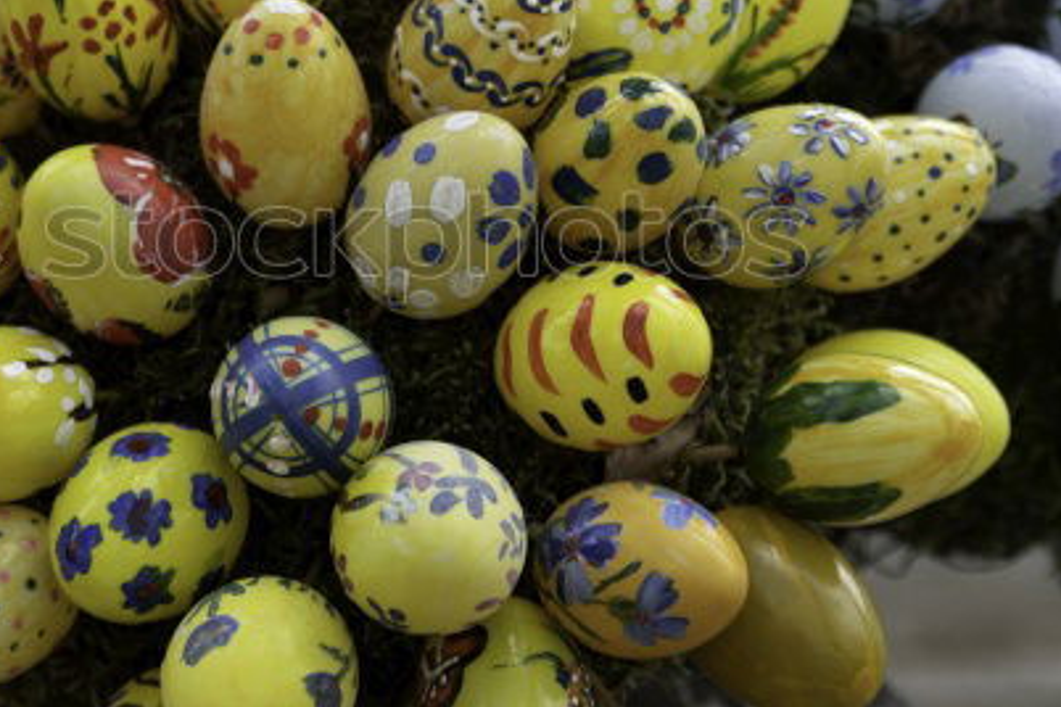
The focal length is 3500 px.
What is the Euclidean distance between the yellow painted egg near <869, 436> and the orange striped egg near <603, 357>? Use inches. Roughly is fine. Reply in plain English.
Straight-line distance, the yellow painted egg near <869, 436> to the orange striped egg near <603, 357>: 3 in.
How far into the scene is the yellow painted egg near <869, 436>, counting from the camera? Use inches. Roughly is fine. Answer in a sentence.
Looking through the camera, the yellow painted egg near <869, 436> is about 32 in away.
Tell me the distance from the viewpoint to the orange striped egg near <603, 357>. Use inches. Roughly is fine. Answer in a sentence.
The scene depth at the orange striped egg near <603, 357> is 31 in.
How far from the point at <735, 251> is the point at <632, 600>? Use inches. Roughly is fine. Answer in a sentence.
The distance from the point at <632, 600> to the point at <735, 251> is 3 in.
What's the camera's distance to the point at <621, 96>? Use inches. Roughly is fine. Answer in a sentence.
The point at <621, 96> lies at roughly 32 in from the camera.
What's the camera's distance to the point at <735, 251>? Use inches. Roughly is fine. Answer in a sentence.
The point at <735, 251> lies at roughly 32 in from the camera.
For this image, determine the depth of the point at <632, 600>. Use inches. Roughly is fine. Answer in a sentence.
The depth of the point at <632, 600> is 31 in.
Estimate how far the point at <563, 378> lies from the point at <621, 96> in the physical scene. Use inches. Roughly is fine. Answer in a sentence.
Measured in 3D, the distance from the point at <621, 96> to the point at <563, 378> is 3 in.
